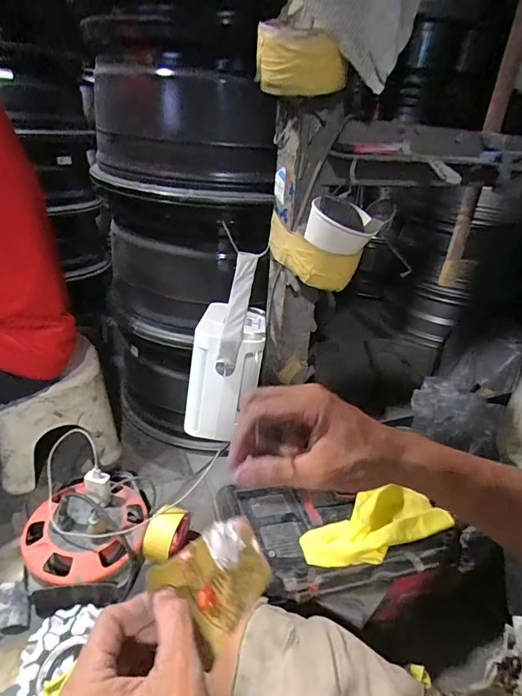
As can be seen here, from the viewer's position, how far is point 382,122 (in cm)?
51.6

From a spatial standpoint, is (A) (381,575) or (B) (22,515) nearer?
(A) (381,575)

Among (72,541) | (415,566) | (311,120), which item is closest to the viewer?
(311,120)

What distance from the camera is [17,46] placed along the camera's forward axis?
891 millimetres

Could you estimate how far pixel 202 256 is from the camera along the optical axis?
2.684ft

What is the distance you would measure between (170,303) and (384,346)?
29.51 inches

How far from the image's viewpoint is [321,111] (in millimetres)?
476

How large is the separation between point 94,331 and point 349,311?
819 millimetres

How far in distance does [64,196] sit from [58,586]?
96.5cm

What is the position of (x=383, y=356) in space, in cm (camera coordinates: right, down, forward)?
(38.4, 2.7, 134.5)

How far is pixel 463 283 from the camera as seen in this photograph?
3.909 ft

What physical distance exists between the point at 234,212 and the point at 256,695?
25.57 inches

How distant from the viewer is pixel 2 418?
82.1 centimetres

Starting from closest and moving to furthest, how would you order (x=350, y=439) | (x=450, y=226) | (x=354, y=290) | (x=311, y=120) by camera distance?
(x=350, y=439), (x=311, y=120), (x=450, y=226), (x=354, y=290)

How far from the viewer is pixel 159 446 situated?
3.361 ft

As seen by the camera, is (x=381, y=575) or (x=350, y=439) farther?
(x=381, y=575)

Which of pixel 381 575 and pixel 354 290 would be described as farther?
pixel 354 290

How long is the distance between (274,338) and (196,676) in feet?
1.49

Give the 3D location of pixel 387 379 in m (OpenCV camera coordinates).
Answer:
(0.402, 0.100, 1.368)

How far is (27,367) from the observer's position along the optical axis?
717 millimetres

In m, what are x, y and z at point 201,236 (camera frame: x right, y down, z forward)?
(-0.111, -0.208, 0.801)

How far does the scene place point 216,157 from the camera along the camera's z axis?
0.68 meters

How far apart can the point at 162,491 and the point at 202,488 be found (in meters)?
0.10
